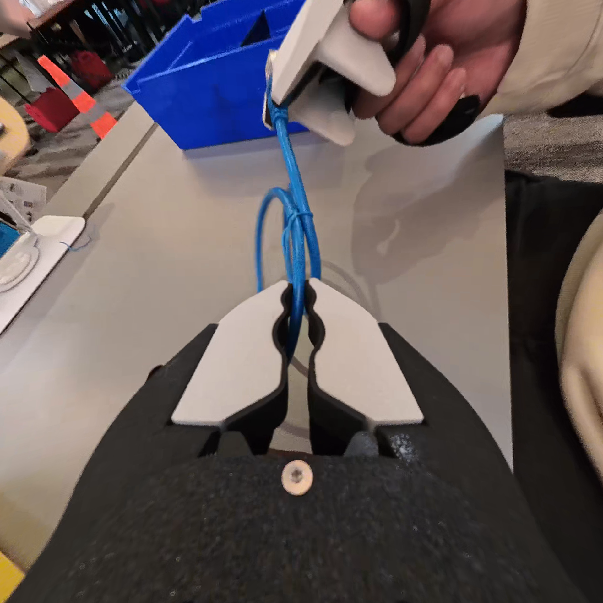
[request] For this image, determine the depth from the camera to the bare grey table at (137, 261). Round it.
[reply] Roughly 33 cm from the viewpoint.
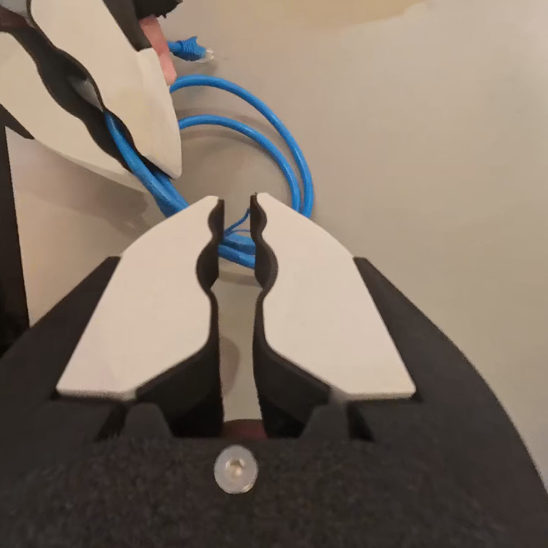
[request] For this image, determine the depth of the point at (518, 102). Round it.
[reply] Roughly 29 cm from the viewpoint.
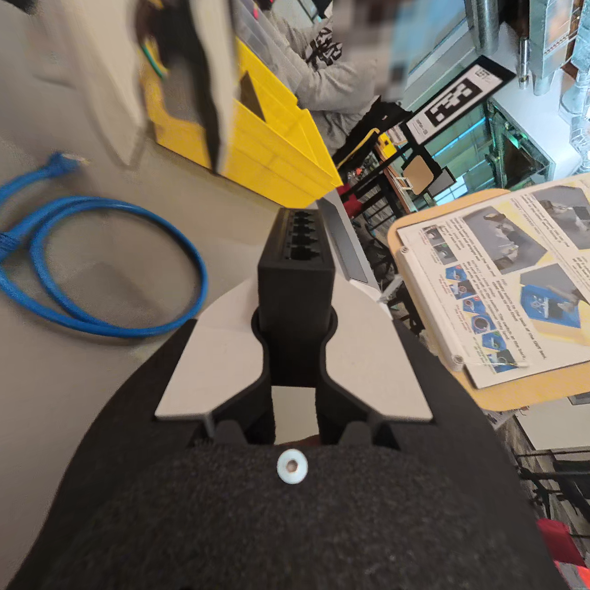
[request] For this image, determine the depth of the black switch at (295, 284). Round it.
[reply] Roughly 8 cm from the viewpoint.
